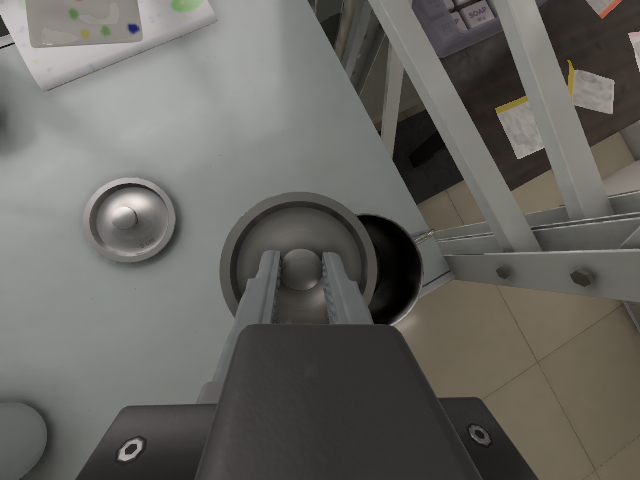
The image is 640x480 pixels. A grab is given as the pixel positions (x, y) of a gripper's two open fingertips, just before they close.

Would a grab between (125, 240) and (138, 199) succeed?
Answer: Yes

